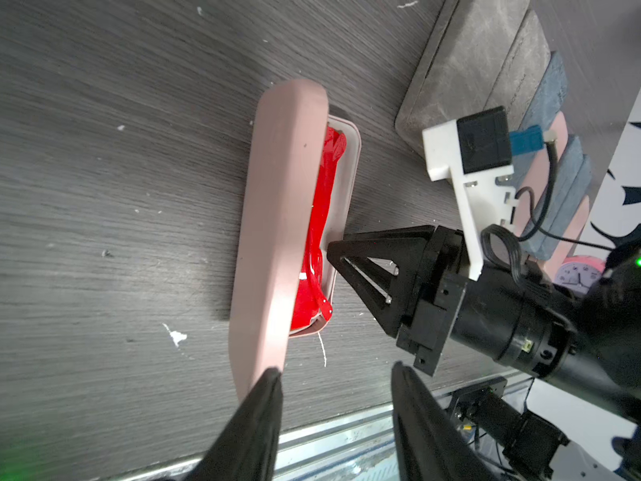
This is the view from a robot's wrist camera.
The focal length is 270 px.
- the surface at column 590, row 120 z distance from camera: 44.8 centimeters
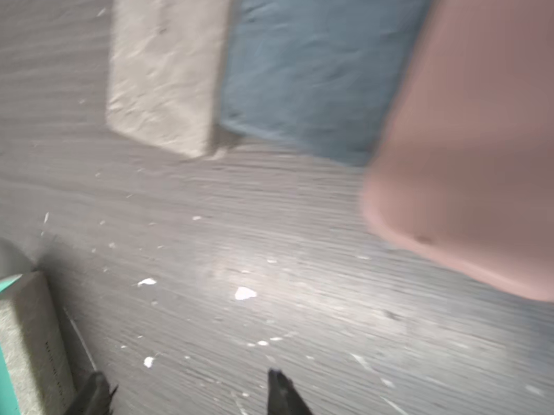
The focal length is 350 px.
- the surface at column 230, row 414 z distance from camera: 24.0 centimeters
